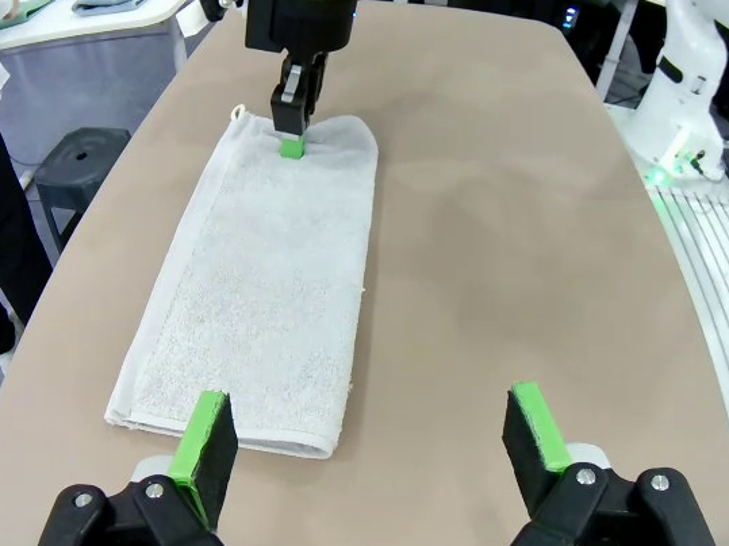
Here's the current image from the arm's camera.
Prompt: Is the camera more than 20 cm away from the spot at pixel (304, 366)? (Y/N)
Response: Y

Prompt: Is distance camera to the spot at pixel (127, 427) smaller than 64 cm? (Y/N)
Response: Y

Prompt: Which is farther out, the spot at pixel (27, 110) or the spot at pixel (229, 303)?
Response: spot at pixel (27, 110)

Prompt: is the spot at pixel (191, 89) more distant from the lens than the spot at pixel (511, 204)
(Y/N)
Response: Y

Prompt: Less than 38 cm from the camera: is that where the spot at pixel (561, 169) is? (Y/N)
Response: N

